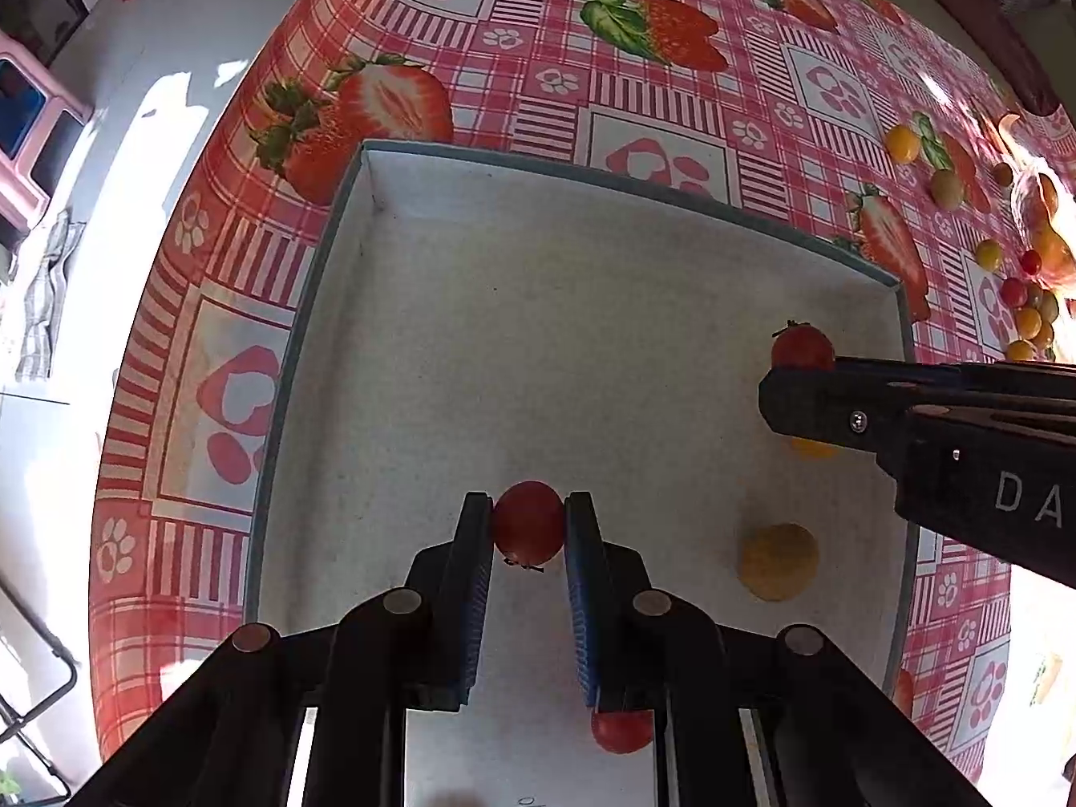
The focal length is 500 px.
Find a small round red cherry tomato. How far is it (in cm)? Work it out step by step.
Pixel: (528, 524)
Edges: (528, 480), (528, 568)
Size in pixels = 568 - 480 = 88 px
True size: about 2.1 cm
Distance = focal length * true size / size in pixels = 500 * 2.1 / 88 = 11.9 cm
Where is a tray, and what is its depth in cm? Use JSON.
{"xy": [524, 170], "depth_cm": 14.2}
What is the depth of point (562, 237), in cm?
16.9
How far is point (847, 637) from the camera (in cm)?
14.4
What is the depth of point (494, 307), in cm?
16.0
